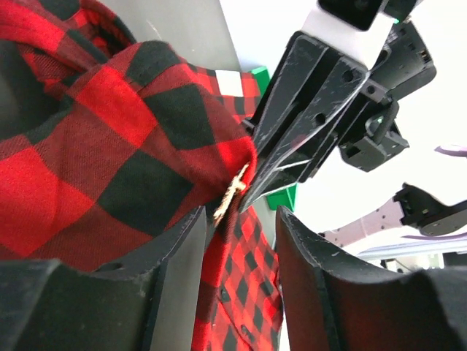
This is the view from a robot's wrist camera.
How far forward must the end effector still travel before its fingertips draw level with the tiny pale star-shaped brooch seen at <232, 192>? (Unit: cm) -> 2.0cm.
